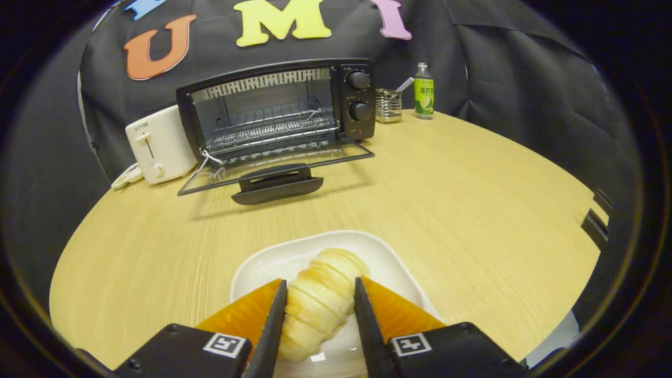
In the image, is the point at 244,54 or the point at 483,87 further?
the point at 483,87

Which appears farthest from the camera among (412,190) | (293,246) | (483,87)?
(483,87)

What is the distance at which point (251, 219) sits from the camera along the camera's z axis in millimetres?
227

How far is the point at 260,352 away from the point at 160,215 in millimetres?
289

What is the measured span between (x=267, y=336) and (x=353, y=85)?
1.189ft

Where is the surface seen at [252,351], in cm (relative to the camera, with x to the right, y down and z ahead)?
(-3.3, 7.4, 5.9)

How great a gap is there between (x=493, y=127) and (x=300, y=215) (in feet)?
3.485

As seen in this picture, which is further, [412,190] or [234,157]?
[234,157]

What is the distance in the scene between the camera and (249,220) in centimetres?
22.4

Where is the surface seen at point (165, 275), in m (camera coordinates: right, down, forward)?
(-0.168, 0.095, 0.151)

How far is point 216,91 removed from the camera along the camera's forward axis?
0.269 meters

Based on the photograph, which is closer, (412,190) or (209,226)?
(209,226)

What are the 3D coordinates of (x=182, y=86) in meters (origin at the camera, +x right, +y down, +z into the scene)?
(-0.232, -0.191, 0.241)

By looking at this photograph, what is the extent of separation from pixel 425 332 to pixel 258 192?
0.718 feet

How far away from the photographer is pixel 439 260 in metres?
0.162

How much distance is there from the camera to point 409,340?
60 mm

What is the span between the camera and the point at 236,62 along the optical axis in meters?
0.561

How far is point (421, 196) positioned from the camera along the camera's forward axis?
248mm

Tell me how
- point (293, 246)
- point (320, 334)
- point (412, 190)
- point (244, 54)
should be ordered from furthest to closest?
1. point (244, 54)
2. point (412, 190)
3. point (293, 246)
4. point (320, 334)

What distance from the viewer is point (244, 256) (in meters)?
0.180

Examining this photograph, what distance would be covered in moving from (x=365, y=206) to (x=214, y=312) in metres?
0.191

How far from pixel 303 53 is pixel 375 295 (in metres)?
0.813

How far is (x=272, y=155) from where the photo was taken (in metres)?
0.358
